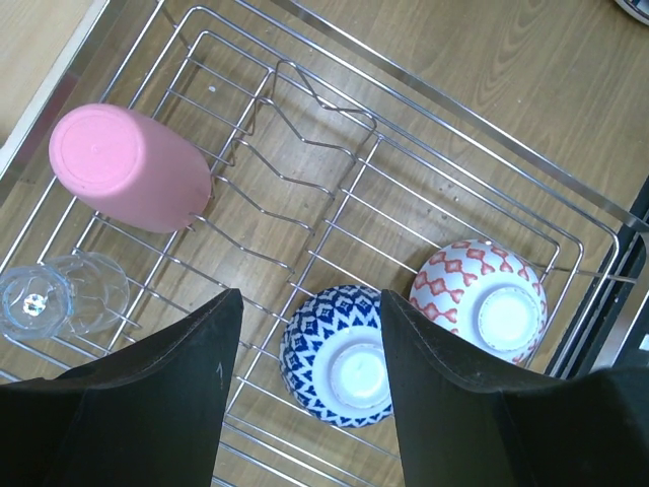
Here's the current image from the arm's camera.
Image-space vertical direction needed to move the blue-patterned bowl at pixel (332, 360) onto the dish rack at pixel (350, 169): up or down?
Answer: Up.
Across the image, toward the red-patterned bowl at pixel (474, 288), which way does the pink cup need to go? Left or right?
Answer: Right.
The blue-patterned bowl at pixel (332, 360) doesn't move. Which way, right or left, does the red-patterned bowl at pixel (474, 288) need to travel in the image to reach it?
Answer: Left.
From this view, does the pink cup appear narrower than 8 cm? Reply YES or NO.
Answer: YES.
